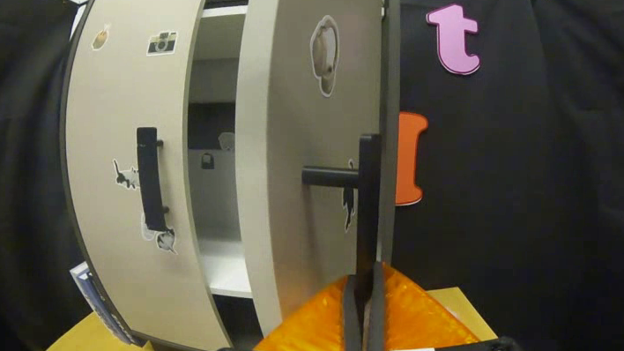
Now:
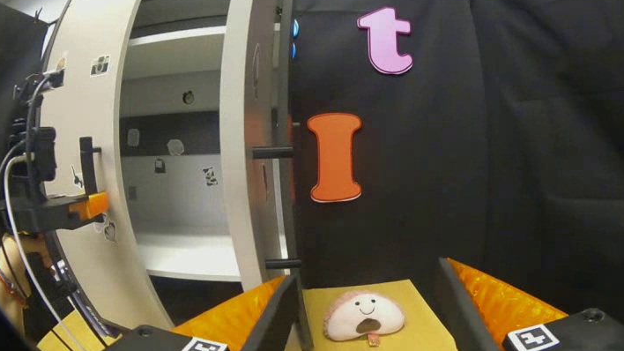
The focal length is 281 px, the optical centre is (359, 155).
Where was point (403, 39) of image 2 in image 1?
[470, 38]
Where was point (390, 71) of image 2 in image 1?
[458, 71]
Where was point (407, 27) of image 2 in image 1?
[474, 27]
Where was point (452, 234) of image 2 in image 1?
[506, 241]
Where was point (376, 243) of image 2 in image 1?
[433, 249]
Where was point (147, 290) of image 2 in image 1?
[202, 309]
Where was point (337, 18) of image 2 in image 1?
[404, 12]
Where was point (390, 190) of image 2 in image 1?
[453, 195]
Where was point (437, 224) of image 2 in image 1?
[494, 231]
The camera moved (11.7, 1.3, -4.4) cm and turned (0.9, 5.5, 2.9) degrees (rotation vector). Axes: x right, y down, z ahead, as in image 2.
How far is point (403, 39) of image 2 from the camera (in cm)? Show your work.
In image 1: (470, 38)
Lens distortion: too large to triangulate
Estimated depth ~ 88.8 cm
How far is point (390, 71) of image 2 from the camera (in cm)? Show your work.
In image 1: (458, 71)
Lens distortion: too large to triangulate
Estimated depth ~ 88.0 cm
